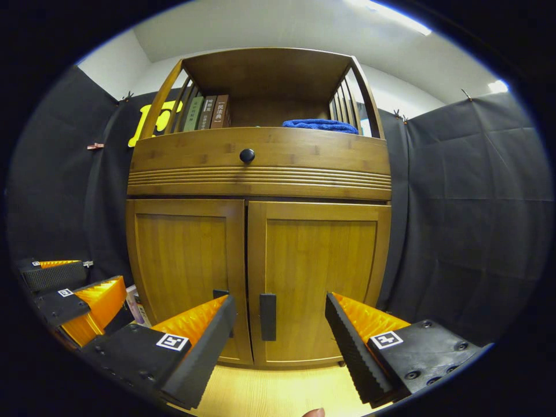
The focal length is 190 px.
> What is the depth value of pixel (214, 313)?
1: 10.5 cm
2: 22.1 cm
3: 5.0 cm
1
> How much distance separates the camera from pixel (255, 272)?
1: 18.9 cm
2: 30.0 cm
2
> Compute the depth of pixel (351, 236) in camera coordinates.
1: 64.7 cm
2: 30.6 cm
2
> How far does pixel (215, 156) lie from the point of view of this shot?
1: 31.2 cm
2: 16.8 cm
1
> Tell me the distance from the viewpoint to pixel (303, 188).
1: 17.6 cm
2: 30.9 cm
2
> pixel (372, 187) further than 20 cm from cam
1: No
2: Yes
2
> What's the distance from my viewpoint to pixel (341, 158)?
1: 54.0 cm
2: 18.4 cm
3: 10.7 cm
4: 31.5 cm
4
